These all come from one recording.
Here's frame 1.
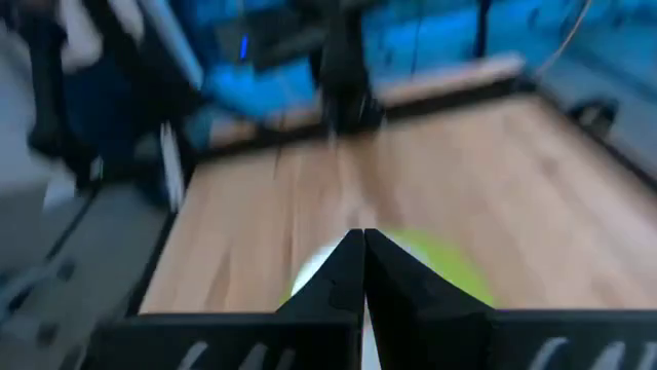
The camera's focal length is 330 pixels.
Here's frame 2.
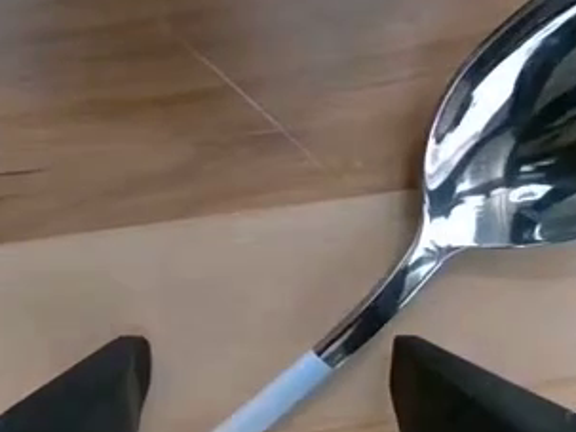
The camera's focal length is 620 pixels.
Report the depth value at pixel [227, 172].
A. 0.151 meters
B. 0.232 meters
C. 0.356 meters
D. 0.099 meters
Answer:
D
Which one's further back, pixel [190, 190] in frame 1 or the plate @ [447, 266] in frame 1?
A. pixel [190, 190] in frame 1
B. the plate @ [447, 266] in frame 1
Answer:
A
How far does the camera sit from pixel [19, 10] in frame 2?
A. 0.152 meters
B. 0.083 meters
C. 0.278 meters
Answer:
B
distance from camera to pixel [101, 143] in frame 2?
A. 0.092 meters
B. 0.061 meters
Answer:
A
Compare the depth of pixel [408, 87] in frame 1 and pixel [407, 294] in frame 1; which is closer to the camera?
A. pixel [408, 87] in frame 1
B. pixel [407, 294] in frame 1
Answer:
B
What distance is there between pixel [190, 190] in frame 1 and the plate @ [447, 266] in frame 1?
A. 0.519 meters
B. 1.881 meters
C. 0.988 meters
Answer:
A
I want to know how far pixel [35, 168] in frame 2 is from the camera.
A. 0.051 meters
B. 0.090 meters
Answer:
B
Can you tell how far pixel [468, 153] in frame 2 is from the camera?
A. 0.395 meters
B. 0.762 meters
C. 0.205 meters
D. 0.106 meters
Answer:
D
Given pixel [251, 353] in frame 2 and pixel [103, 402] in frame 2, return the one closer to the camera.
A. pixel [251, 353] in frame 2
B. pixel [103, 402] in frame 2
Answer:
B
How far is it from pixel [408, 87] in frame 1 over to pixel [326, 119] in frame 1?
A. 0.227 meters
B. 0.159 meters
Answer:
A
